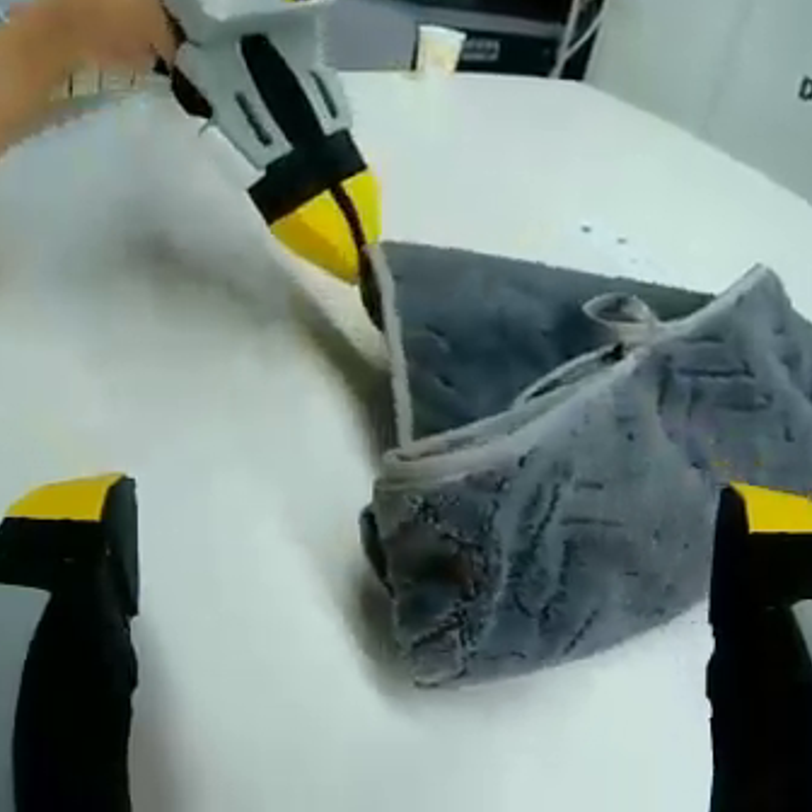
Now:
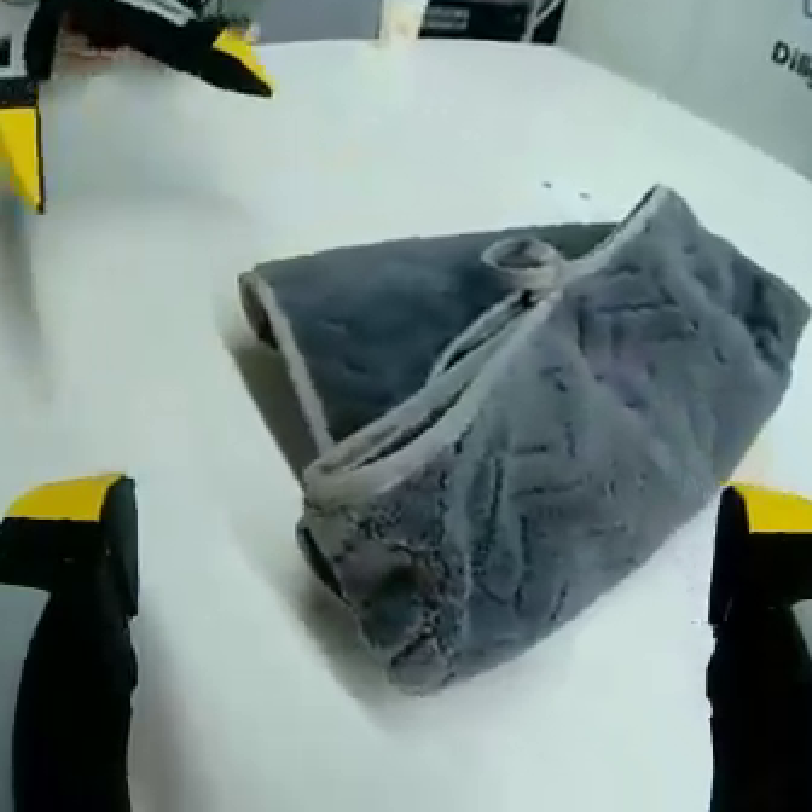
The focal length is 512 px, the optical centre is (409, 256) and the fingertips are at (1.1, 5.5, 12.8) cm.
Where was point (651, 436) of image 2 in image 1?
[705, 497]
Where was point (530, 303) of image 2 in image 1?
[620, 355]
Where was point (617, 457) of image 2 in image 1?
[669, 512]
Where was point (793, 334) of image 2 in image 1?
out of view
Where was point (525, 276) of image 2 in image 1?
[620, 330]
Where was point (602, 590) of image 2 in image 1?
[629, 633]
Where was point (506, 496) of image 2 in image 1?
[556, 519]
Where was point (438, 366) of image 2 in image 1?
[522, 396]
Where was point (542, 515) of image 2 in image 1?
[585, 545]
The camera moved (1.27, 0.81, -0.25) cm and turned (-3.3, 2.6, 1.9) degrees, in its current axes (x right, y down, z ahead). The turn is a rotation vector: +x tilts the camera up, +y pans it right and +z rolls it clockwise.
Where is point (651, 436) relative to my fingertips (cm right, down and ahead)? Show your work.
Same point in image 1: (705, 497)
Lens distortion: too large to triangulate
Depth: about 16.4 cm
Right of the camera: about 8.8 cm
Down from the camera: about 6.6 cm
Offset = (right, down, depth) - fingertips = (8.8, 6.6, 16.4) - (1.1, 5.5, 12.8) = (7.7, 1.1, 3.6) cm
Between the fingers? no
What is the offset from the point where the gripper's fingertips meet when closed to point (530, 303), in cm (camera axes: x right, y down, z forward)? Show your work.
Same point in image 1: (620, 355)
Lens distortion: too large to triangulate
Depth: about 19.4 cm
Right of the camera = (x - centre x) * depth / focal length = (530 - 409) * 19.4 / 512 = 4.6 cm
Down from the camera = (y - centre y) * depth / focal length = (303 - 256) * 19.4 / 512 = 1.8 cm
Offset = (right, down, depth) - fingertips = (4.6, 1.8, 19.4) - (1.1, 5.5, 12.8) = (3.5, -3.7, 6.6) cm
Between the fingers? no
